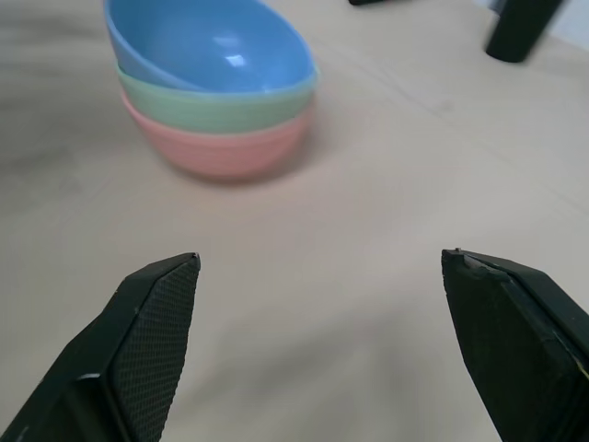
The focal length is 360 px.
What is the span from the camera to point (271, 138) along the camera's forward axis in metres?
0.233

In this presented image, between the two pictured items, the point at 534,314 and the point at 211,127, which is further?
the point at 211,127

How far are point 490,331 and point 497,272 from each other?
1.2 centimetres

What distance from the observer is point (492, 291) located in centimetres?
7.4

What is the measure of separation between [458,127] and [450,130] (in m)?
0.012

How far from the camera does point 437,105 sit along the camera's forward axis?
0.395 meters

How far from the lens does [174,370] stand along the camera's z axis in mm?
80

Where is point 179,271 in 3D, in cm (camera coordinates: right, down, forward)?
(-2.6, 1.2, 8.6)

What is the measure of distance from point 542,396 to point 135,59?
23.0 centimetres

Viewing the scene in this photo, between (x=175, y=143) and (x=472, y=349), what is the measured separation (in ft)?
0.656

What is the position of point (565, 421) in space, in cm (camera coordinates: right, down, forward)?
(4.5, 3.3, 5.9)

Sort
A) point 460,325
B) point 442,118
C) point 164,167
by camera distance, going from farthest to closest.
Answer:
point 442,118, point 164,167, point 460,325

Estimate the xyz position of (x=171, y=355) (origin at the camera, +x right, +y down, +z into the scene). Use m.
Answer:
(-0.026, 0.030, 0.079)

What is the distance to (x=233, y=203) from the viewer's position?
261 mm

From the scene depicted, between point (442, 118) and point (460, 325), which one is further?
point (442, 118)

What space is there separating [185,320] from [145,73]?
170 mm

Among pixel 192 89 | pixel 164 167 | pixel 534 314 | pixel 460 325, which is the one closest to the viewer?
pixel 534 314

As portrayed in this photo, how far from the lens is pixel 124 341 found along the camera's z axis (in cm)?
6.0

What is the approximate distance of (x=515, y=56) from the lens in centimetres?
47.5

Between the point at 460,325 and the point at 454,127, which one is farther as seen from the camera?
the point at 454,127

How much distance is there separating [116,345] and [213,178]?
224 mm

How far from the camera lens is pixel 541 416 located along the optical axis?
0.200 ft

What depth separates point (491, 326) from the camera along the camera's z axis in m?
0.074
